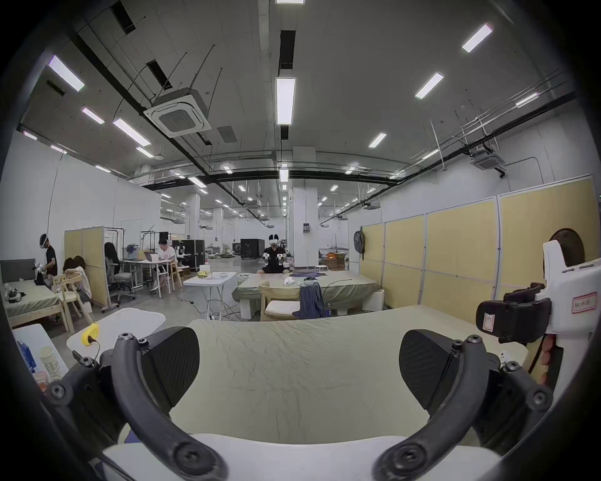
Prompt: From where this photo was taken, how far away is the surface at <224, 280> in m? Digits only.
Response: 1.71

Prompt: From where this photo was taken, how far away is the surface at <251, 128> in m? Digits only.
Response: 5.52

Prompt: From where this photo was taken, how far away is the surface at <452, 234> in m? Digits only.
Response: 1.35

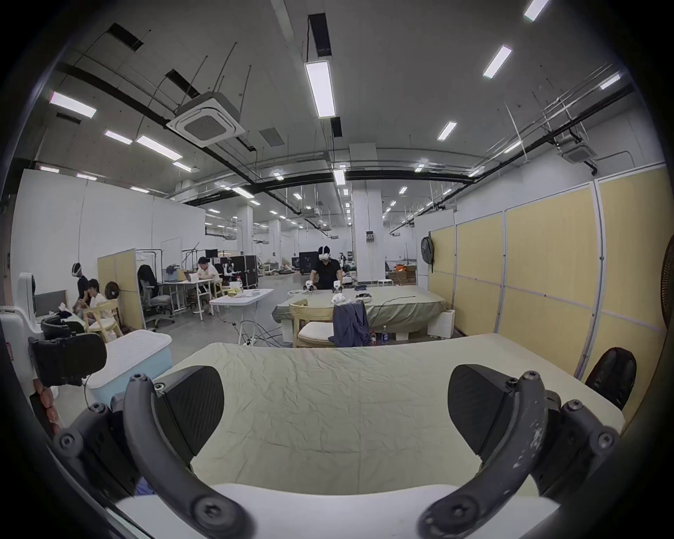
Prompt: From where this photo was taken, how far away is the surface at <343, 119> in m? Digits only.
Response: 5.05

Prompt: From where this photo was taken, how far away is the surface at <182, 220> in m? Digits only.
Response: 4.92

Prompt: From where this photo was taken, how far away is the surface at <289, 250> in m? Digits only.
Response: 9.01

